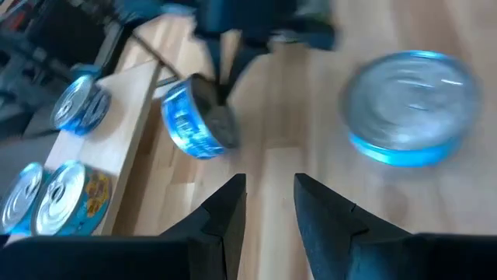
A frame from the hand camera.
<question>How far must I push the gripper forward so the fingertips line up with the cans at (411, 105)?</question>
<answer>8.0 centimetres</answer>
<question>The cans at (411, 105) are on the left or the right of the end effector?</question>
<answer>right</answer>
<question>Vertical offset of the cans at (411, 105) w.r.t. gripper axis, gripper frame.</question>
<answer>up 1.9 centimetres</answer>
